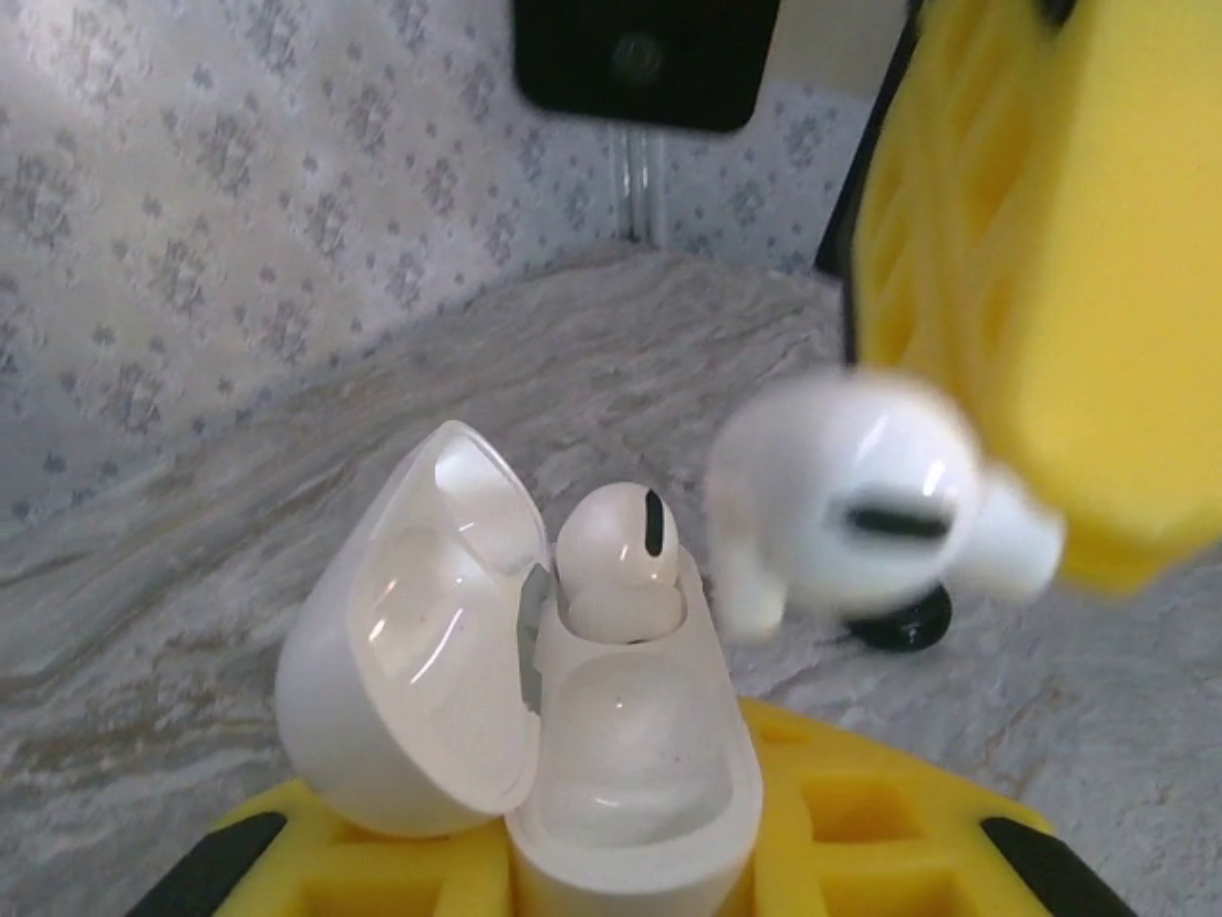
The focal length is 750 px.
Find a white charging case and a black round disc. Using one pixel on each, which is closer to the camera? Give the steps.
White charging case: pixel (625, 788), depth: about 6.0 cm
Black round disc: pixel (919, 625), depth: about 32.7 cm
Compare the depths: 6.0 < 32.7
Closer to the camera: white charging case
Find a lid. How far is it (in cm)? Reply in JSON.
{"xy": [443, 587], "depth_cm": 6.5}
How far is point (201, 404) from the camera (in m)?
0.53
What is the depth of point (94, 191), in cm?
44.0
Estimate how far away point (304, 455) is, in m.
0.48
